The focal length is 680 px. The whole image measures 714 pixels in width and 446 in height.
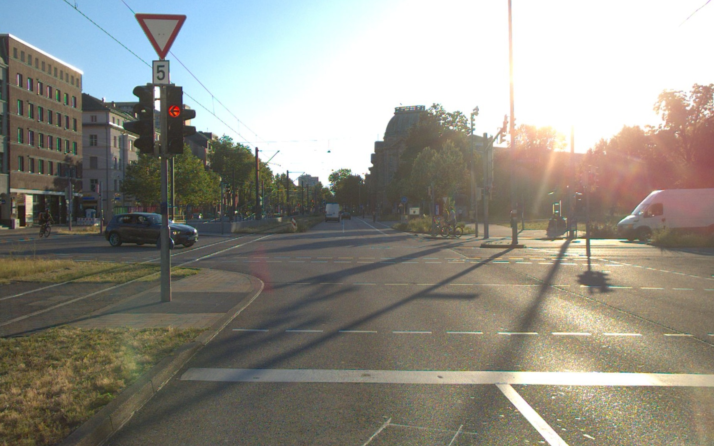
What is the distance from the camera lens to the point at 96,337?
7.96 m

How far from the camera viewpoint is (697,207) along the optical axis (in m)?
37.4

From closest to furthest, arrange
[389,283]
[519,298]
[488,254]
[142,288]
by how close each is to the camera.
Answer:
[519,298] < [142,288] < [389,283] < [488,254]

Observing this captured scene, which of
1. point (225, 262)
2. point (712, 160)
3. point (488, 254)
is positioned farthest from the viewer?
point (712, 160)

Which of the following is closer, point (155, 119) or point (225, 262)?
point (155, 119)

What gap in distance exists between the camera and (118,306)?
11108 millimetres

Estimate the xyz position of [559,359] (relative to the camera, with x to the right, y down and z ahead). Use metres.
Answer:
(2.15, 1.38, 7.22)

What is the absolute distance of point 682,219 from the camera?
123 feet

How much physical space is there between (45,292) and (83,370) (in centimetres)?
814

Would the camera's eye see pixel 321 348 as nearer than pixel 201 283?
Yes

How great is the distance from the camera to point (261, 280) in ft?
49.3

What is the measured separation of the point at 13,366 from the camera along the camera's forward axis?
6.58m

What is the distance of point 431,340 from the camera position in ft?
27.1

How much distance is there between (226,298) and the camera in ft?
39.4

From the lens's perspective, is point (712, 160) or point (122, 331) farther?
point (712, 160)

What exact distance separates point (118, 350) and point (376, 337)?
3.01m

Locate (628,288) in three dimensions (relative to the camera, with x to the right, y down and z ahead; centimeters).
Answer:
(577, 134, 1437)

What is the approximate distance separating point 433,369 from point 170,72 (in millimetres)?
7199

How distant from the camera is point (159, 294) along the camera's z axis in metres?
12.6

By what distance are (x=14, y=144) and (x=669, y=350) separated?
81.7m

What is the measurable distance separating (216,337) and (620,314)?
20.6ft

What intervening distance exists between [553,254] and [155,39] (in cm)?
1765

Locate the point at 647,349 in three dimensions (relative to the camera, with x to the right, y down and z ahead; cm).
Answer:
(336, 140, 783)
